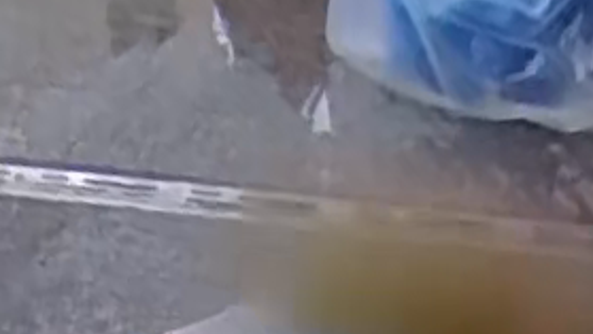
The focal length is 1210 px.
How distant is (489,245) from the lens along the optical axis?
134.7cm

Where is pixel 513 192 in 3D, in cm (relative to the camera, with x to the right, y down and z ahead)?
(26.2, 3.2, 150.1)

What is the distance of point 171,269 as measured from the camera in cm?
129.3

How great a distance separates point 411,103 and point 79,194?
46.1 centimetres

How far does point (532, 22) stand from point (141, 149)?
51.8 cm

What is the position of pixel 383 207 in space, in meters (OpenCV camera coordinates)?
(0.102, 0.048, 1.447)

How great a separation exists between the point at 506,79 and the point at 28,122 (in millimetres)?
628

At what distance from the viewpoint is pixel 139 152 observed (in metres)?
1.59

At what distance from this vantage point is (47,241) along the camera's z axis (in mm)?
1363

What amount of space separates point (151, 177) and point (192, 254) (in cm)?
19.3

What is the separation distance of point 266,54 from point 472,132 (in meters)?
0.44

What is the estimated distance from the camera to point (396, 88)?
5.498 ft

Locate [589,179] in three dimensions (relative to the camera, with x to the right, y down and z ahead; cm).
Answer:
(34.3, 1.6, 145.9)

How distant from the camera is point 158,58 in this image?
1.81m

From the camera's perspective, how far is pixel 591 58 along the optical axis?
1.45 meters

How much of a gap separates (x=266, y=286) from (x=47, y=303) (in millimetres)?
235

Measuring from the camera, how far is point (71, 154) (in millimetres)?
1583

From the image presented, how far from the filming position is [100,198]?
1434 millimetres
